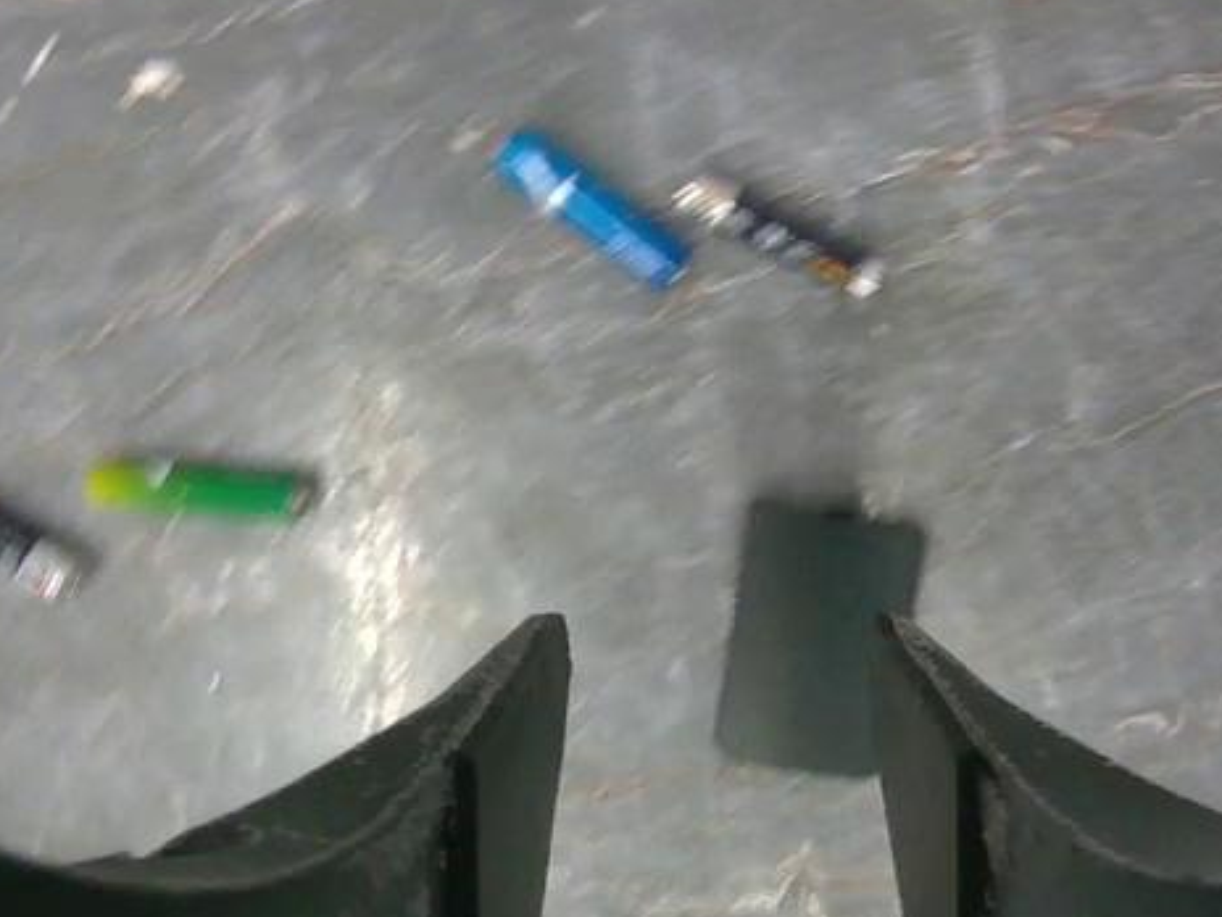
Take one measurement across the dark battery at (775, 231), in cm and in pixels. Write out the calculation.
Physical span ~ 4.4 cm
Edges: (683, 185), (881, 284)
Span in the image = sqrt((881 - 683)**2 + (284 - 185)**2) = 221 px
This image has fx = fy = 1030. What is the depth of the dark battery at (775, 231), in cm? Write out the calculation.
Distance from the camera = focal length * physical span / span in the image = 1030 * 4.4 / 221 = 20.5 cm
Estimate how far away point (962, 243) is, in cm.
21.1
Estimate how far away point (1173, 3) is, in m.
0.20
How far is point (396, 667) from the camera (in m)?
0.23
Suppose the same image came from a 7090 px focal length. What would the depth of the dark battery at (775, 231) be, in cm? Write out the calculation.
Distance from the camera = focal length * physical span / span in the image = 7090 * 4.4 / 221 = 141.2 cm
